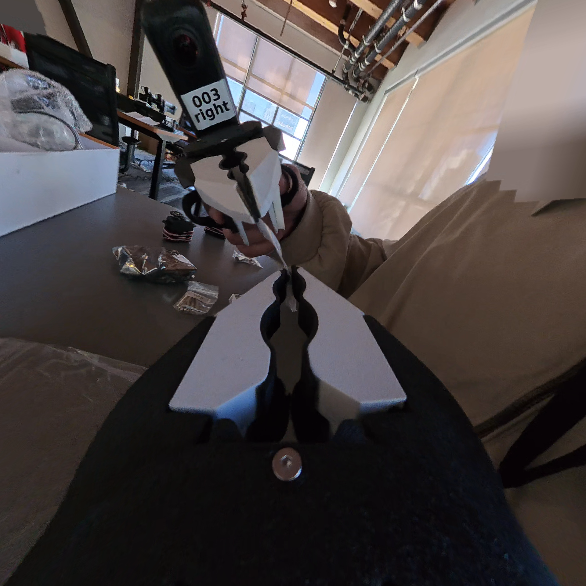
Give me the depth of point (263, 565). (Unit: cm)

Estimated at 3.8 centimeters.

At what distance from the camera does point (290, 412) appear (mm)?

I'd estimate 229 millimeters.

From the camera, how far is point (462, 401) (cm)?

Its depth is about 18.7 centimeters.

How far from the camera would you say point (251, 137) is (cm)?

20.4 centimeters or so.

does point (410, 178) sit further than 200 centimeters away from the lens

Yes

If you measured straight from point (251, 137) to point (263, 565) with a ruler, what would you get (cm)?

Straight line: 24.0 centimeters.

